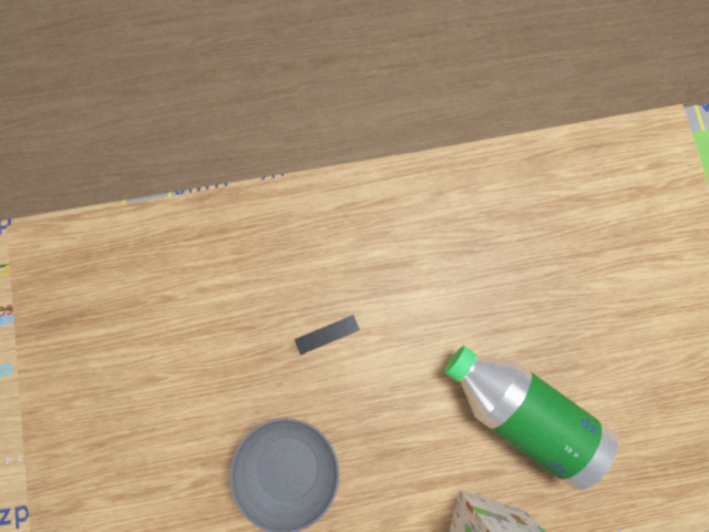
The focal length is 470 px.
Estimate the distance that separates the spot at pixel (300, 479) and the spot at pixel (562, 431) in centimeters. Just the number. 22.7
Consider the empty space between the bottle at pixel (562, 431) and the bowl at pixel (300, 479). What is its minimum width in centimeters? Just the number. 11.7
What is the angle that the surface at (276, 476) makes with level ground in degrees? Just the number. 0
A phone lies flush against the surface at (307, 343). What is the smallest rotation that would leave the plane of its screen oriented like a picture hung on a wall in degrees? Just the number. 90
